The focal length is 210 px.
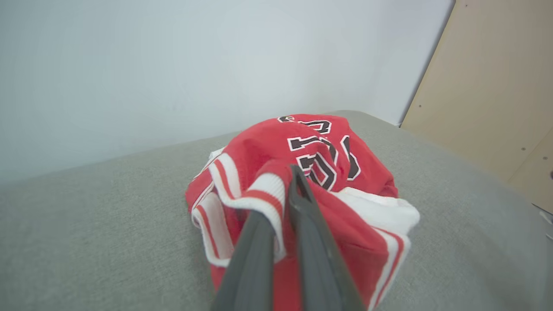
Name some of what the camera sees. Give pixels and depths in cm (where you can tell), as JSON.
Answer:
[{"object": "beige panel", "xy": [497, 86], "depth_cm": 92.5}, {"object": "garment", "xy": [277, 147]}]

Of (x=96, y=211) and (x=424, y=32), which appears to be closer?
(x=96, y=211)

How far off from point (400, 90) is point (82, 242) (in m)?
1.310

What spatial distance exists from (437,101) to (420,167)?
1.048 m

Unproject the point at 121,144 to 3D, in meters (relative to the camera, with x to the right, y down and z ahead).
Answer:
(-0.336, -0.010, 0.456)

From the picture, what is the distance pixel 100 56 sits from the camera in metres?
0.366

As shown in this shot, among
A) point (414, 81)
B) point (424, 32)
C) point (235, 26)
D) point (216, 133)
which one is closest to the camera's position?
point (235, 26)

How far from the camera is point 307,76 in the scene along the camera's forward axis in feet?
2.235

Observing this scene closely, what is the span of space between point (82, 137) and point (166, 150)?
21.0 cm

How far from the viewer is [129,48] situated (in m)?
0.385

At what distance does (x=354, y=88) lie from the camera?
2.814ft

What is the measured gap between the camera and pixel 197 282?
0.173 m

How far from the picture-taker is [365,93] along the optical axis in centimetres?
92.6

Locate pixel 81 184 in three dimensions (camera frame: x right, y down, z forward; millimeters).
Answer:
(-242, 44, 255)

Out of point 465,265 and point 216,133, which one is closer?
point 465,265

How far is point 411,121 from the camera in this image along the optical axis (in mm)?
1320

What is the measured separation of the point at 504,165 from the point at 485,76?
43.1 cm

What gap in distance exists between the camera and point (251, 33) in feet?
1.670
